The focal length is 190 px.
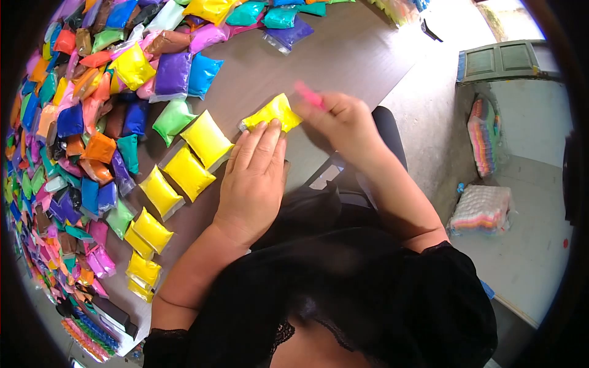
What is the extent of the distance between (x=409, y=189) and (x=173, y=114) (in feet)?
1.134

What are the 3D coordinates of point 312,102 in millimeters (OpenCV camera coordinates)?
(25, -93, 216)

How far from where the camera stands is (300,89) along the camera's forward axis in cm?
21.5

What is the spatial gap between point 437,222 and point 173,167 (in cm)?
43.2

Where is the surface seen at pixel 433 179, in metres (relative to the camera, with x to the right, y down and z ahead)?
(1.093, 0.009, 1.161)

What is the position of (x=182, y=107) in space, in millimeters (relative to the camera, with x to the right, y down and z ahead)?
(-147, -94, 209)

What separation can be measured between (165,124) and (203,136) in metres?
0.057

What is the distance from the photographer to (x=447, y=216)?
4.232 ft

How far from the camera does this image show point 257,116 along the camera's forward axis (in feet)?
0.783

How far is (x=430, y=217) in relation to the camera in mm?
244

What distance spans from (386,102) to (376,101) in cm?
83.1

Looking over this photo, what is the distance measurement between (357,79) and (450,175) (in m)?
1.646

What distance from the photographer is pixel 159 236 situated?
0.776 ft

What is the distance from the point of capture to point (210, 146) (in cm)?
23.7

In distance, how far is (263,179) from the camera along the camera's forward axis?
210mm

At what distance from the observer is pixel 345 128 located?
0.205 m

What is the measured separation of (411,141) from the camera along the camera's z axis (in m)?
1.040
